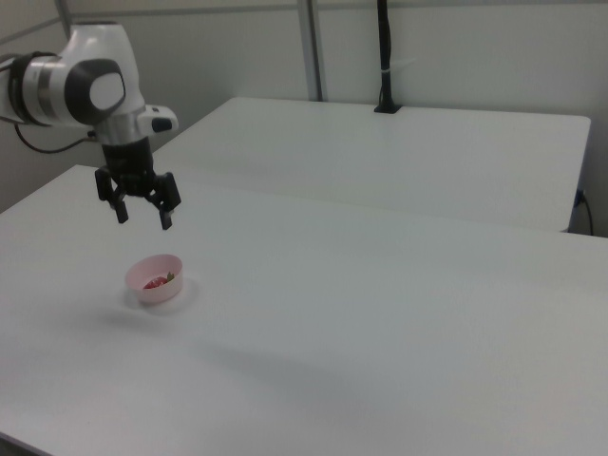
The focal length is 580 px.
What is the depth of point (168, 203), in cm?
97.3
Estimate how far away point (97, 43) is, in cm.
82.4
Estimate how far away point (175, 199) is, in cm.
98.8
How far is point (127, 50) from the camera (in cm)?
87.0
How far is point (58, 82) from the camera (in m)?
0.78
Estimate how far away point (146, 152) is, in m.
0.95
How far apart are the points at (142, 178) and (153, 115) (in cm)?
11.0
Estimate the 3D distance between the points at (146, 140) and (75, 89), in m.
0.18
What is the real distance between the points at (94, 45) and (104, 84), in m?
0.06
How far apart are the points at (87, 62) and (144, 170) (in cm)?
20.9
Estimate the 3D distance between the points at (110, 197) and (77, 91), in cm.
27.7
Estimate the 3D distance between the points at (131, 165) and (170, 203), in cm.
8.9
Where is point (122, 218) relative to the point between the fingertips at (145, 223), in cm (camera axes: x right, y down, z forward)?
-4.4, -1.0, 0.5
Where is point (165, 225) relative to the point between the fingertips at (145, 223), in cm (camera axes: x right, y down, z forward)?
4.2, 0.4, -2.7
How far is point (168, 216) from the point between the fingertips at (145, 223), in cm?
6.1
